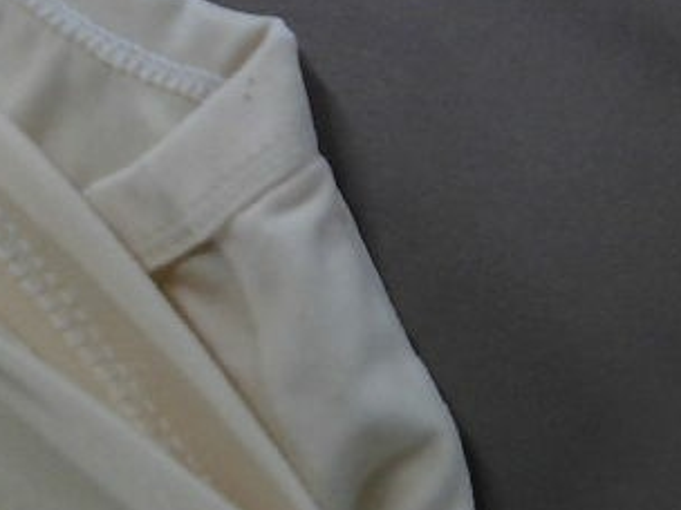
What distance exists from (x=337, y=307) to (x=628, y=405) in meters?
0.047

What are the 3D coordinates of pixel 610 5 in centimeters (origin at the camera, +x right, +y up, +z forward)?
(4.2, 3.9, 16.3)

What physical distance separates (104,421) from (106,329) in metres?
0.015

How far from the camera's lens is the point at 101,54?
0.564ft

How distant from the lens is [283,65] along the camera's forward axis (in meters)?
0.165

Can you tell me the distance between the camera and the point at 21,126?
174 mm

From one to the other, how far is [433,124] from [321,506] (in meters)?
0.063

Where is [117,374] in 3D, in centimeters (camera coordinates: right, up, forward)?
(-3.7, -2.0, 17.0)

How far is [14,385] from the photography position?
0.567 feet

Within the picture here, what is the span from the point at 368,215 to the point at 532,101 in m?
0.032

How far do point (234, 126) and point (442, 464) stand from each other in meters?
0.063

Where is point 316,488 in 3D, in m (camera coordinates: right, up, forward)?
(-0.004, -0.037, 0.165)

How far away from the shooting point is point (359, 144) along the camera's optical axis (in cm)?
16.8

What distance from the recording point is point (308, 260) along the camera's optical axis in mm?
165

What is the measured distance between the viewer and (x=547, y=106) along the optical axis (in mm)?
164

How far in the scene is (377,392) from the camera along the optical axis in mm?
163

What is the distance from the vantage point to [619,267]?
0.162 m

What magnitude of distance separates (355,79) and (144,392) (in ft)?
0.203
